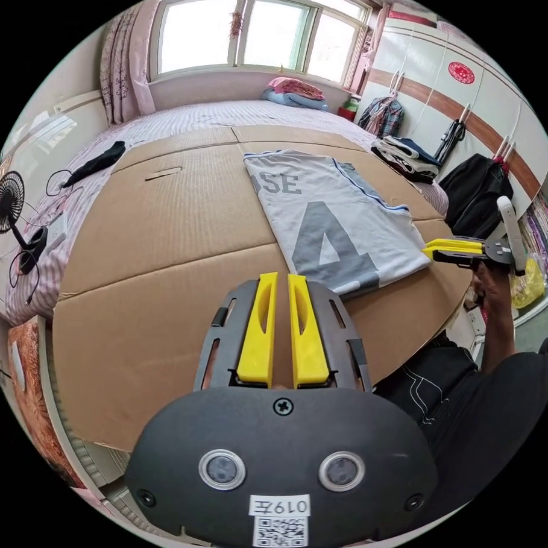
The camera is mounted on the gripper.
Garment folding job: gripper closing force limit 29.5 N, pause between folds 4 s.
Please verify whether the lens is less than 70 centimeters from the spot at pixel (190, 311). Yep
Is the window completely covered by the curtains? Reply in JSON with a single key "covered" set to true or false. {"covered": false}
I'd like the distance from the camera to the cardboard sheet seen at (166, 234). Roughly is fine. ~38 centimeters
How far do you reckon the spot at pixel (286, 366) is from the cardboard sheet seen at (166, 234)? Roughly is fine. ~41 centimeters
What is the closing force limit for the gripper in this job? The gripper's closing force limit is 29.5 N.
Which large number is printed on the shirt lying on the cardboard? A large grey 4
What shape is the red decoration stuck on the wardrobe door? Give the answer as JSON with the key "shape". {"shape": "round"}
